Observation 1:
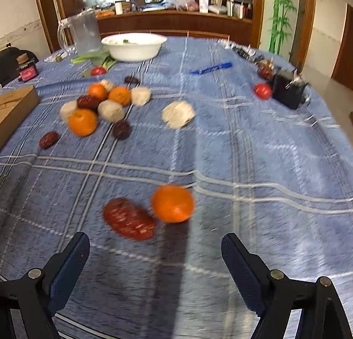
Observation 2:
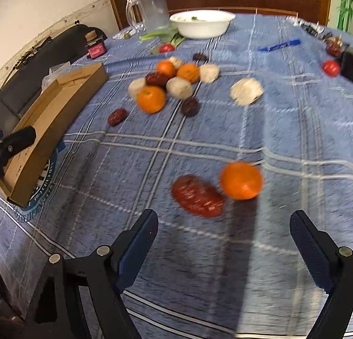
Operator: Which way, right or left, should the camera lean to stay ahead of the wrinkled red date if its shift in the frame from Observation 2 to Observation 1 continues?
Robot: left
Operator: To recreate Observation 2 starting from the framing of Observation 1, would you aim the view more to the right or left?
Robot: left
